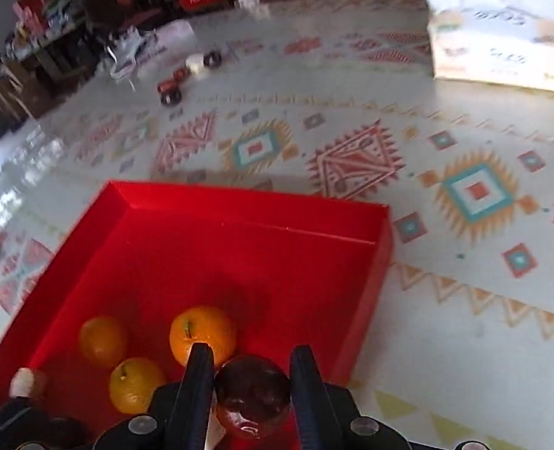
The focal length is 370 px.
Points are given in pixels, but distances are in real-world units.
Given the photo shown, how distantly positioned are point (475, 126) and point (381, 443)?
0.258 metres

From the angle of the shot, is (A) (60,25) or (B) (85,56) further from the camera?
(B) (85,56)

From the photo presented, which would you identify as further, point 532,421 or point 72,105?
point 72,105

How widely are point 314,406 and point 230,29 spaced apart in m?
0.636

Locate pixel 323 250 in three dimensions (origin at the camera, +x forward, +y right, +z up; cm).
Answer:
(21.8, 2.7, -1.5)

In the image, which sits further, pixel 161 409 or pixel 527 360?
pixel 527 360

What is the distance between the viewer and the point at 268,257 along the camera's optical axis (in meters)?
0.227

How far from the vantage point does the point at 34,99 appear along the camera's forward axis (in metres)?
3.298

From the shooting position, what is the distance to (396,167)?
24.8cm

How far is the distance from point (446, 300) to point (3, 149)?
4.453m

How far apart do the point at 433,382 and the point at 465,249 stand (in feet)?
0.260

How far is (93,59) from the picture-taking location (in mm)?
3115

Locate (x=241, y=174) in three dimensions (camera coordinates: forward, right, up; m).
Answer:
(0.295, -0.028, 0.041)

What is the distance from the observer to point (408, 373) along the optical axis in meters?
0.160

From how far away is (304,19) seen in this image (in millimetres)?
509

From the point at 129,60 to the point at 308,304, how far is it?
25.89 inches

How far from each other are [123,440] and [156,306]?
0.168 m

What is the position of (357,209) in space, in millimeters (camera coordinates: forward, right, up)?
(193, 43, 9)

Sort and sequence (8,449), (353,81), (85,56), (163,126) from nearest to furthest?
(8,449) → (353,81) → (163,126) → (85,56)

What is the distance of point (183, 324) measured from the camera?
17.6 cm

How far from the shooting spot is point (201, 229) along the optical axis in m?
0.262

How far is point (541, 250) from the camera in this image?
174 mm

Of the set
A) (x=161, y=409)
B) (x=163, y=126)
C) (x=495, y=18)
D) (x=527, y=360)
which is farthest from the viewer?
(x=163, y=126)
